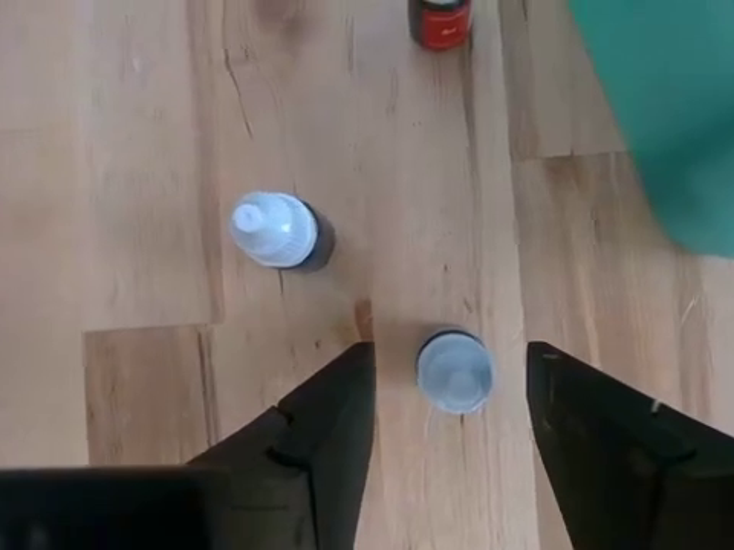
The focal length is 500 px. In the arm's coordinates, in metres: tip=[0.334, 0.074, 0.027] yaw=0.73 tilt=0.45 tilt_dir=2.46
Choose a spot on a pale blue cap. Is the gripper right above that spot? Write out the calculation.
Pale blue cap: pixel (454, 373)
Where the gripper would land: (457, 362)
Gap right in the image ~ -0.001 m
Gap up in the image ~ -0.001 m
Image right, in the arm's axes = (cos(yaw), sin(yaw)) = (cos(0.73), sin(0.73)) = (0.745, 0.667)
Image up, in the arm's axes = (-sin(yaw), cos(yaw)) = (-0.667, 0.745)
Move = gap right * image right + gap up * image up = -0.001 * (0.745, 0.667) + (-0.001) * (-0.667, 0.745) = (0.000, -0.001) m
New position = tip + move = (0.334, 0.074) + (0.000, -0.001) = (0.334, 0.073) m
Length of the move = sqrt(0.000**2 + (-0.001)**2) = 0.001 m
Lined up (within 0.02 m)? 0.001 < 0.02, so yes
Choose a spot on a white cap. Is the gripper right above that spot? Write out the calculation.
White cap: pixel (279, 232)
Where the gripper would land: (457, 362)
Gap right in the image ~ -0.039 m
Gap up in the image ~ 0.028 m
Image right, in the arm's axes = (cos(yaw), sin(yaw)) = (cos(0.73), sin(0.73)) = (0.745, 0.667)
Image up, in the arm's axes = (-sin(yaw), cos(yaw)) = (-0.667, 0.745)
Move = gap right * image right + gap up * image up = -0.039 * (0.745, 0.667) + 0.028 * (-0.667, 0.745) = (-0.048, -0.005) m
New position = tip + move = (0.334, 0.074) + (-0.048, -0.005) = (0.286, 0.069) m
Length of the move = sqrt((-0.048)**2 + (-0.005)**2) = 0.048 m
Lined up (within 0.02 m)? 0.048 >= 0.02, so no
